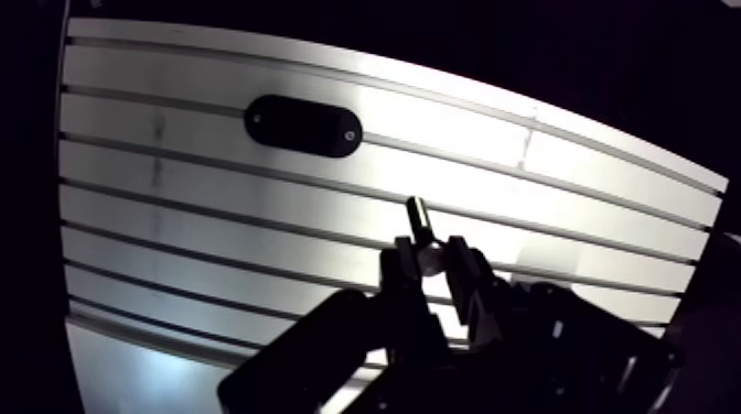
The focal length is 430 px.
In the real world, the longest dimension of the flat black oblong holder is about 10.7 cm.
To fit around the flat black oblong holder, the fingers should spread 4.5 cm.
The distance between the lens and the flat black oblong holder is 35.9 cm.
